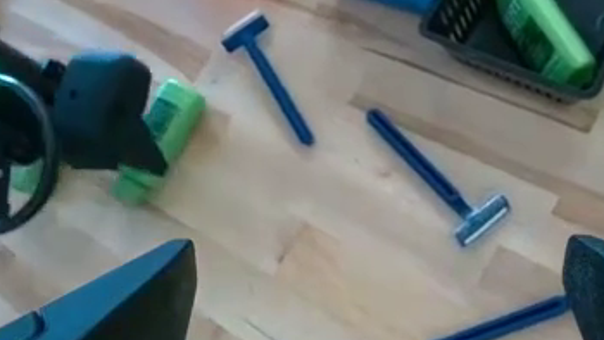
With the camera looking straight north, which compass direction, east or west, leads from the handle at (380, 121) toward the green bottle at (553, 47)?
Answer:
east
If you numbered the green bottle at (553, 47) and the handle from left to right, which would get number 1: the handle or the green bottle at (553, 47)?
Answer:
the handle
